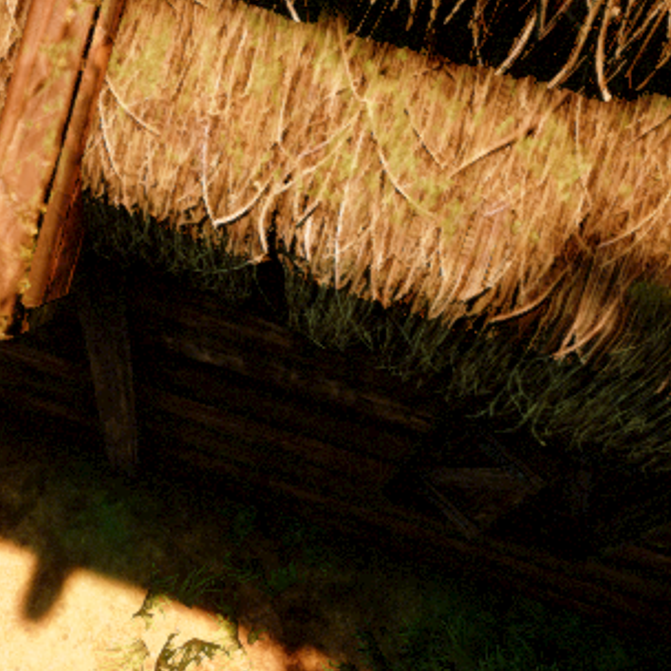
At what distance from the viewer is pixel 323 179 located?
5.58ft

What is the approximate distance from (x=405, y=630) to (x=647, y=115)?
12.5ft

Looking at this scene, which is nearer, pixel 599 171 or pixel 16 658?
pixel 599 171

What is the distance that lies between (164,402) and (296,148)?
2.42 meters

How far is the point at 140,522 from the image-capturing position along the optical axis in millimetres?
4702

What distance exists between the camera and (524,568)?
15.0ft

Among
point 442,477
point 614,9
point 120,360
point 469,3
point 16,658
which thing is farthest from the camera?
point 16,658

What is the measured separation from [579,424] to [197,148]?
1.33 m

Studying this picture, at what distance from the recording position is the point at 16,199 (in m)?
1.58

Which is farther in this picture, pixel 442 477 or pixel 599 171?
pixel 442 477

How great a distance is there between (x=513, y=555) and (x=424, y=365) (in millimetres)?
2739

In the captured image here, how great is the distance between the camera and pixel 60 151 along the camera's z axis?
1585 mm

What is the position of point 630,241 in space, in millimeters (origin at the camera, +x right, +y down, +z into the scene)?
(659, -231, 1754)

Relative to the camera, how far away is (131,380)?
11.3 ft

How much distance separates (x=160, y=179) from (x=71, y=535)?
3584 mm

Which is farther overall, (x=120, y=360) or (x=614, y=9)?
(x=120, y=360)

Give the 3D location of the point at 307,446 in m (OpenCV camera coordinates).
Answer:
(-0.17, 0.56, 3.83)

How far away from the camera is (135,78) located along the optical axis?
1.62 m

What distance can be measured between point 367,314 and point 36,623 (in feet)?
11.6

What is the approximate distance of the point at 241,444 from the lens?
4032 millimetres

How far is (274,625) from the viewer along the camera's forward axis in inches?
182

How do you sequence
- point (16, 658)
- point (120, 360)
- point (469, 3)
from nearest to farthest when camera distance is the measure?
1. point (469, 3)
2. point (120, 360)
3. point (16, 658)

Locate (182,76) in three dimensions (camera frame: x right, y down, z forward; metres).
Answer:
(-0.38, -0.64, 1.64)
